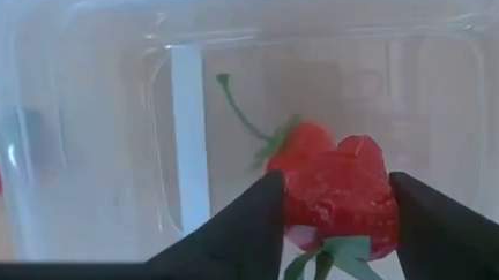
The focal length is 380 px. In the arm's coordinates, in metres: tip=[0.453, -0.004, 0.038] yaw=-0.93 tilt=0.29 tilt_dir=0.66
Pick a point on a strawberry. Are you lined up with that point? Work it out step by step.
Strawberry: pixel (333, 197)
Going straight down, the gripper lands at: (334, 200)
Offset right in the picture ≈ -0.001 m
Offset up in the picture ≈ 0.003 m
Picture right, in the arm's axes = (cos(yaw), sin(yaw)) = (cos(-0.93), sin(-0.93)) = (0.598, -0.802)
Picture up, in the arm's axes = (-sin(yaw), cos(yaw)) = (0.802, 0.598)
Move = offset right · picture right + offset up · picture up = -0.001 · (0.598, -0.802) + 0.003 · (0.802, 0.598) = (0.002, 0.003) m
Target = tip + move = (0.453, -0.004) + (0.002, 0.003) = (0.455, -0.001) m
Distance to move = √(0.002² + 0.003²) = 0.004 m
Lined up (within 0.02 m)? 0.004 < 0.02, so yes
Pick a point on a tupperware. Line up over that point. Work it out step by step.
Tupperware: pixel (67, 23)
Going straight down, the gripper lands at: (334, 200)
Offset right in the picture ≈ -0.102 m
Offset up in the picture ≈ 0.061 m
Picture right, in the arm's axes = (cos(yaw), sin(yaw)) = (cos(-0.93), sin(-0.93)) = (0.598, -0.802)
Picture up, in the arm's axes = (-sin(yaw), cos(yaw)) = (0.802, 0.598)
Move = offset right · picture right + offset up · picture up = -0.102 · (0.598, -0.802) + 0.061 · (0.802, 0.598) = (-0.012, 0.118) m
Target = tip + move = (0.453, -0.004) + (-0.012, 0.118) = (0.441, 0.114) m
Distance to move = √((-0.012)² + 0.118²) = 0.119 m
Lined up to begin with (within 0.02 m)? 0.119 ≥ 0.02, so no
